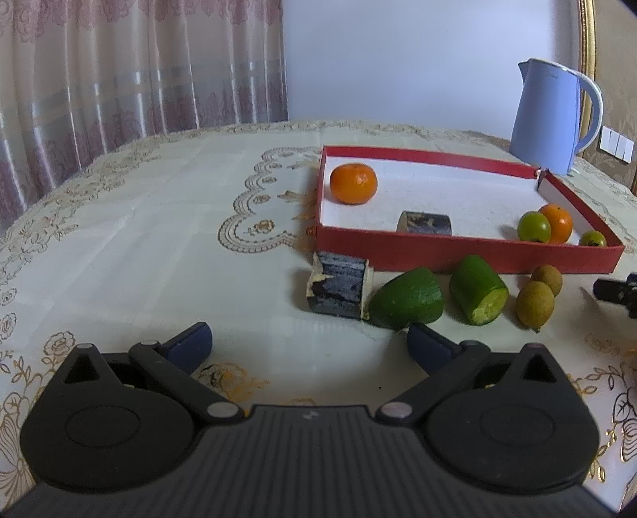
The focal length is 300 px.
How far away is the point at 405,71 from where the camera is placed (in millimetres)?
953

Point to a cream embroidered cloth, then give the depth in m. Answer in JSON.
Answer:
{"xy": [139, 238], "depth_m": 0.237}

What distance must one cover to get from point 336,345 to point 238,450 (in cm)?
10.7

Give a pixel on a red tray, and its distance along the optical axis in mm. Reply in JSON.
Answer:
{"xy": [458, 252], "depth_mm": 178}

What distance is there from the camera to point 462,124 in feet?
3.212

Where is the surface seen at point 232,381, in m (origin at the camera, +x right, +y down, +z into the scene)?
(-0.038, 0.061, 0.131)

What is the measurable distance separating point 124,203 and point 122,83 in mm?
594

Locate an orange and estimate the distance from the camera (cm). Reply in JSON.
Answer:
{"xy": [353, 185], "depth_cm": 25.7}

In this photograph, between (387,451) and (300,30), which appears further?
(300,30)

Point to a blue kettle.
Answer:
[551, 116]

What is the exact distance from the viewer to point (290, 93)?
1.197 m

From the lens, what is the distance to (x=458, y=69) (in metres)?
0.858

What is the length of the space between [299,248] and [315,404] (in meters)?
0.125

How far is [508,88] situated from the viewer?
809 mm

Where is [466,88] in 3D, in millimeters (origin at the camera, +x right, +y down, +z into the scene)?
(588, -626, 890)

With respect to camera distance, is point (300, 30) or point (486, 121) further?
point (300, 30)

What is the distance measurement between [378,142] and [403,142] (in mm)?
46

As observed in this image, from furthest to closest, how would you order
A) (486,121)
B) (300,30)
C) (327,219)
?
(300,30), (486,121), (327,219)

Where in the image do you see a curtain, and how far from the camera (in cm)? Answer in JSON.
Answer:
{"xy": [120, 79], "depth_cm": 59.3}

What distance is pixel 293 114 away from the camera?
1249 millimetres

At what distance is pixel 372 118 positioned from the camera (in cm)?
111.9

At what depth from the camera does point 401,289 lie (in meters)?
0.151
